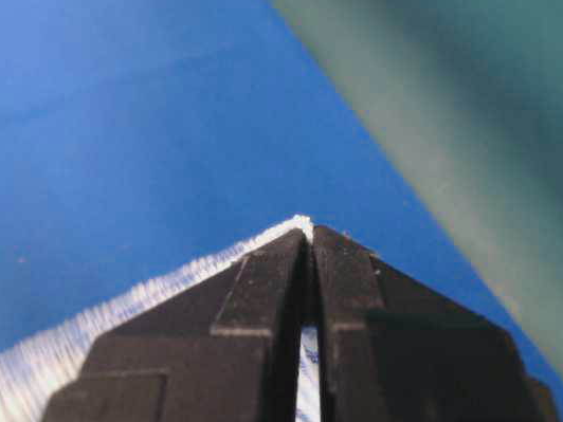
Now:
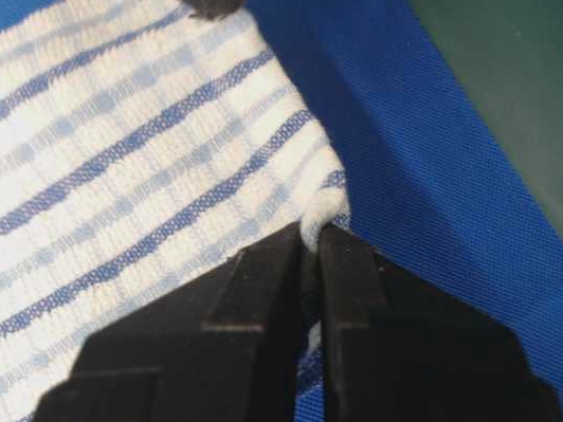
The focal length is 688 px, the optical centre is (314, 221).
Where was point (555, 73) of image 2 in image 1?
[510, 215]
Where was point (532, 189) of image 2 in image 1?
[501, 292]
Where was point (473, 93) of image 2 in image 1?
[457, 232]
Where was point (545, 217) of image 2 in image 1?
[511, 310]
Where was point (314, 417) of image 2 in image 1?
out of view
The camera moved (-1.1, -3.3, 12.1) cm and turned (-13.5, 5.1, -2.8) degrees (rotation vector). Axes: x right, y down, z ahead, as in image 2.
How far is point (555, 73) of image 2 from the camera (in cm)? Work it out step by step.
Match in image 1: (510, 215)
Lens distortion: small
Corrected for the turn = (510, 215) rotated by (13.5, -5.1, 2.8) degrees = (454, 60)
Parallax in x = 454 - 555 = -101 px
Pixels from centre = 454 - 314 = 140 px
Depth = (focal length * move right - pixels from centre * move ahead) / parallax = (688 * (-1.1) - 140 * 12.1) / (-101) = (-756.8 - 1694) / (-101) = -2450.8 / (-101) = 24.3 cm
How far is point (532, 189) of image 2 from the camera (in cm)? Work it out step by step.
Match in image 1: (501, 292)
Lens distortion: small
Corrected for the turn = (501, 292) rotated by (13.5, -5.1, 2.8) degrees = (437, 137)
Parallax in x = 437 - 532 = -95 px
Pixels from centre = 437 - 314 = 123 px
Depth = (focal length * move right - pixels from centre * move ahead) / parallax = (688 * (-1.1) - 123 * 12.1) / (-95) = (-756.8 - 1488.3) / (-95) = -2245.1 / (-95) = 23.6 cm
